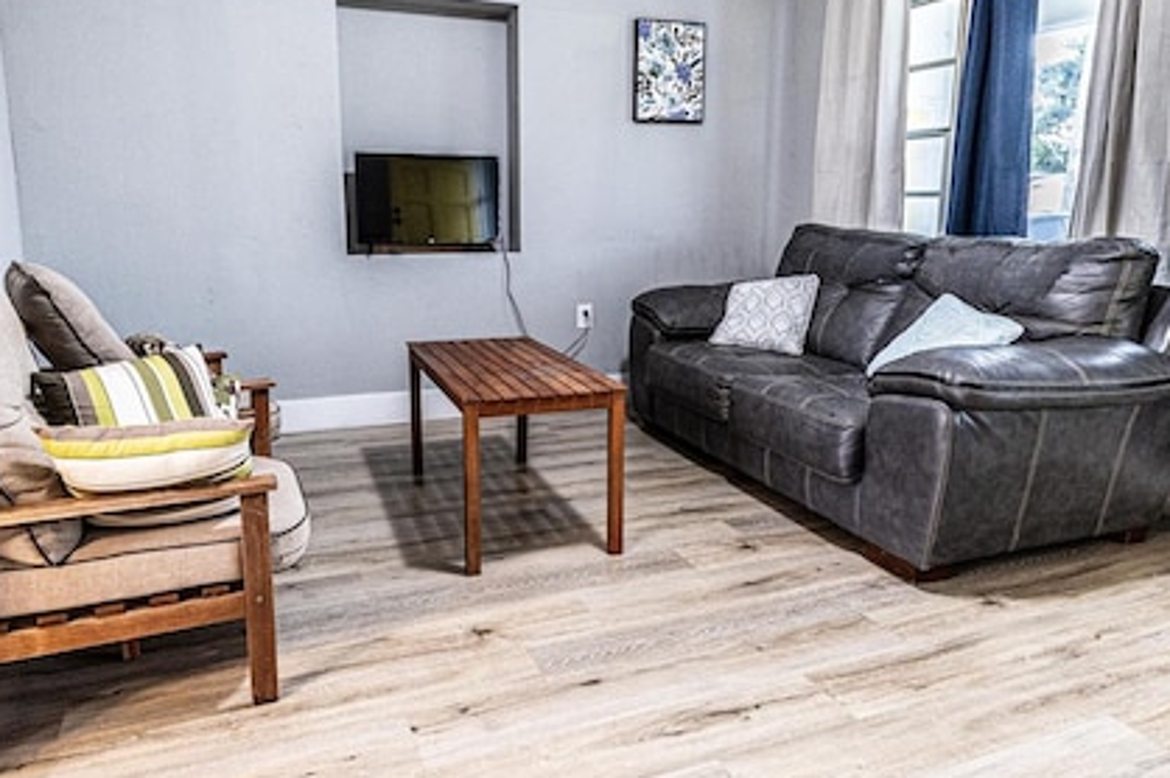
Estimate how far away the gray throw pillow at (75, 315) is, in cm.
207.8
